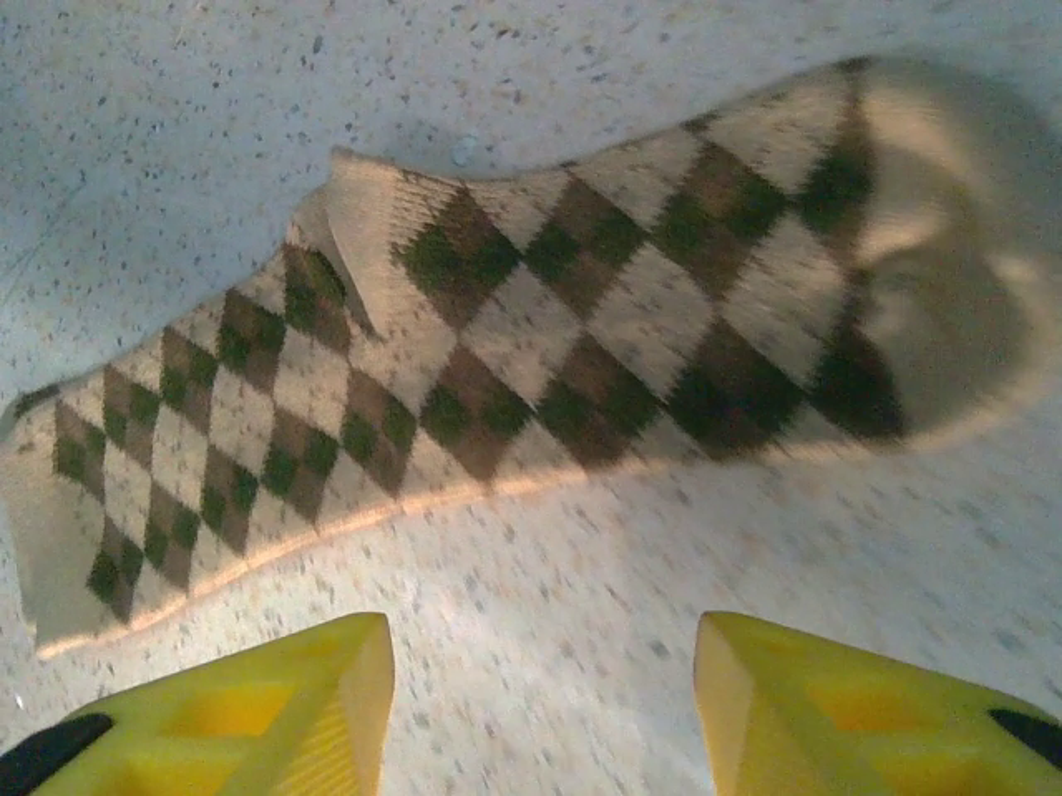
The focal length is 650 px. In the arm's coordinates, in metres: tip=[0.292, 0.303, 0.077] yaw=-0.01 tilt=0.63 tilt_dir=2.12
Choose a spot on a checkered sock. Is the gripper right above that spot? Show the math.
Checkered sock: pixel (548, 349)
Spot straight below the gripper: (644, 563)
Offset right in the image ≈ -0.019 m
Offset up in the image ≈ 0.051 m
Image right, in the arm's axes = (cos(yaw), sin(yaw)) = (cos(-0.01), sin(-0.01)) = (1.000, -0.010)
Image up, in the arm's axes = (-sin(yaw), cos(yaw)) = (0.010, 1.000)
Move = offset right * image right + offset up * image up = -0.019 * (1.000, -0.010) + 0.051 * (0.010, 1.000) = (-0.018, 0.051) m
Target = tip + move = (0.292, 0.303) + (-0.018, 0.051) = (0.274, 0.354) m
Length of the move = sqrt((-0.018)^2 + 0.051^2) = 0.054 m
Lined up (within 0.02 m)? 0.054 >= 0.02, so no
